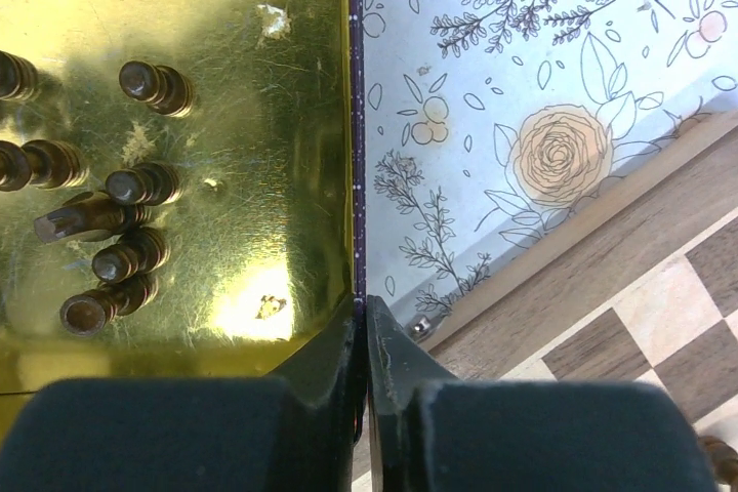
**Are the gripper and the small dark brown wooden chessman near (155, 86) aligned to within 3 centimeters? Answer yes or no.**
No

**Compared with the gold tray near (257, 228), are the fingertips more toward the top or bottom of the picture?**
Bottom

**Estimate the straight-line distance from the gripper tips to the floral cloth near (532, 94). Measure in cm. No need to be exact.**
10 centimeters

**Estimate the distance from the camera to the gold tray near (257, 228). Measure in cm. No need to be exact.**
16 centimeters

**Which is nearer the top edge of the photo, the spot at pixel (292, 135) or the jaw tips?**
The spot at pixel (292, 135)

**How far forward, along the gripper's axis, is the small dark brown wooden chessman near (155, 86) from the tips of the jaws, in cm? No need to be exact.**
4 centimeters

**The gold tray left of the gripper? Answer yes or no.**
Yes

